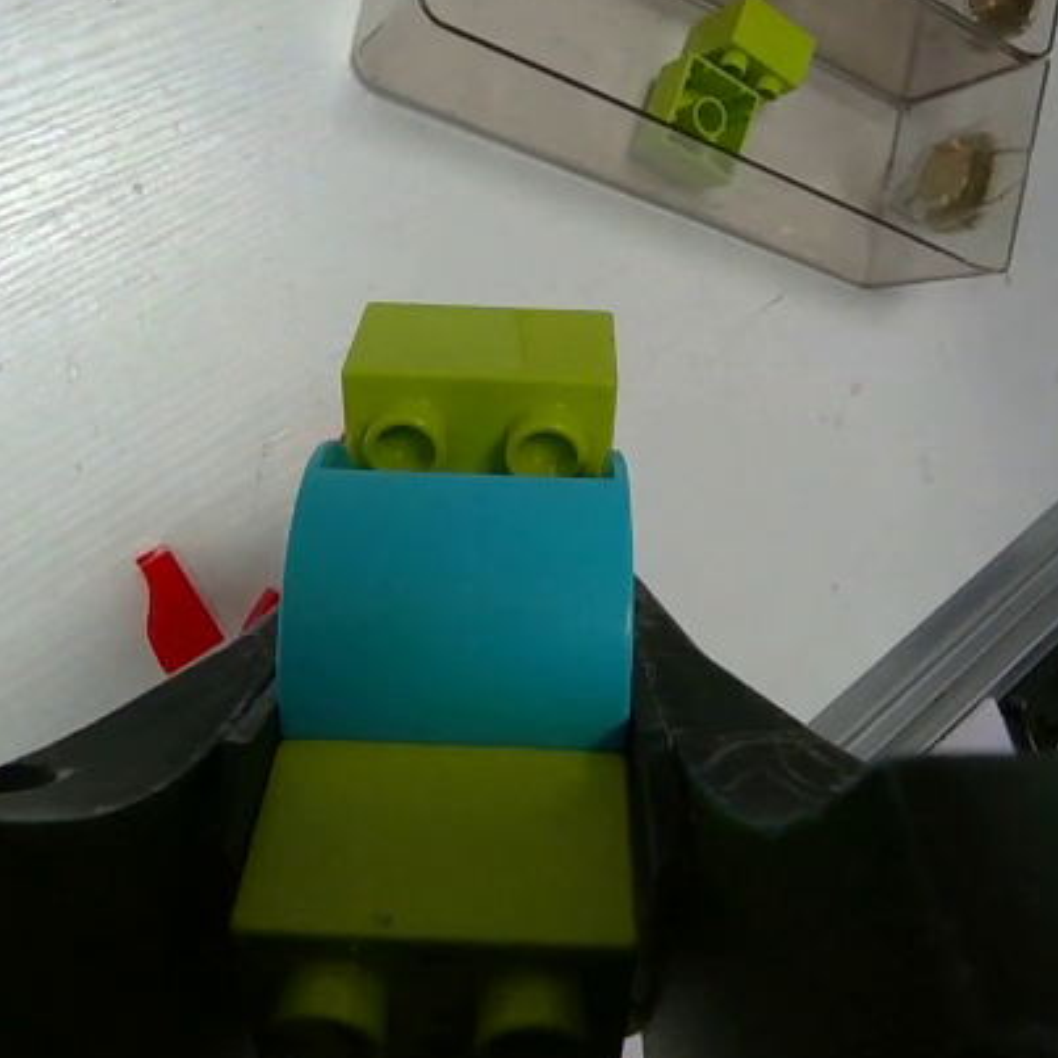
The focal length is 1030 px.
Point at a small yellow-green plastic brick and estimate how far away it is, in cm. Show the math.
Location: (486, 389)
Opposite edges: (342, 384), (614, 396)
Size in pixels = sqrt((614 - 342)^2 + (396 - 384)^2) = 272 px
Actual size ≈ 3.1 cm
Depth = focal length * actual size / size in pixels = 1030 * 3.1 / 272 = 11.7 cm
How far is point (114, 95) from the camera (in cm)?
29.3
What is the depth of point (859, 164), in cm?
41.3
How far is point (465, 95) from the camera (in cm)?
31.6
